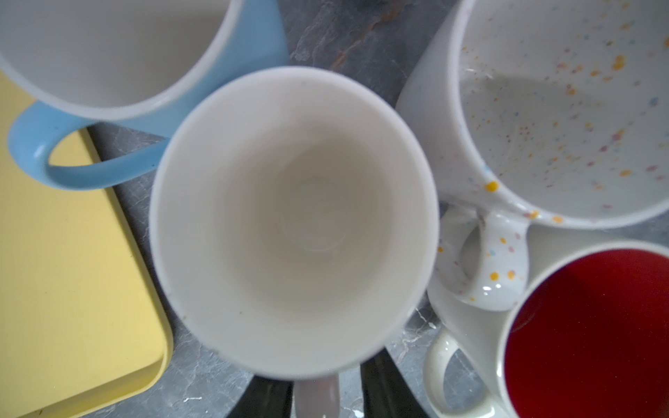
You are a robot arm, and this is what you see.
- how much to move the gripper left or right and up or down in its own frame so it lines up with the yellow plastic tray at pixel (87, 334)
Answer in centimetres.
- Move 19 cm to the left and 8 cm down.
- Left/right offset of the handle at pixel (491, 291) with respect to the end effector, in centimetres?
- Looks like 6 cm to the right.
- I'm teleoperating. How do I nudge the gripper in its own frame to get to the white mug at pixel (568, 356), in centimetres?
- Measured from the fingertips in the gripper's frame, the white mug at pixel (568, 356) lies 13 cm to the right, 4 cm down and 2 cm forward.
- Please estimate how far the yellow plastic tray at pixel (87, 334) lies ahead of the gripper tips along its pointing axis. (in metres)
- Still 0.06 m.
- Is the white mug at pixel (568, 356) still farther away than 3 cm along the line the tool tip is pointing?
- nope
